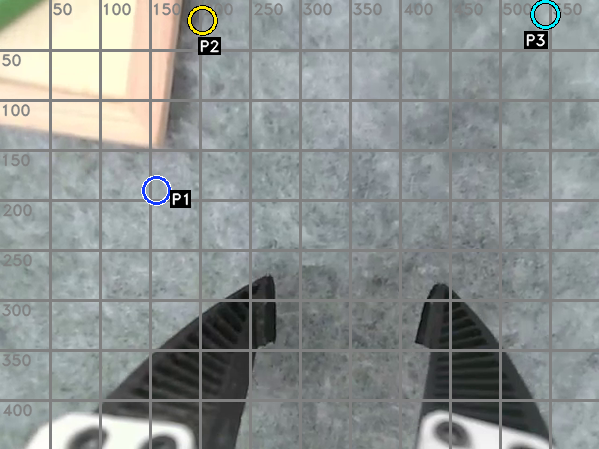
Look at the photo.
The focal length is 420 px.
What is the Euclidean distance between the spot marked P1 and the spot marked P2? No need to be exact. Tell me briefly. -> Around 49mm.
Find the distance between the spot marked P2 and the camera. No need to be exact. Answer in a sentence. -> That's 118mm.
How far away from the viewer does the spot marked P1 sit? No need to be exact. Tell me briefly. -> 120mm or so.
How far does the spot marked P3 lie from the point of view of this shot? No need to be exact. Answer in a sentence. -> That's 135mm.
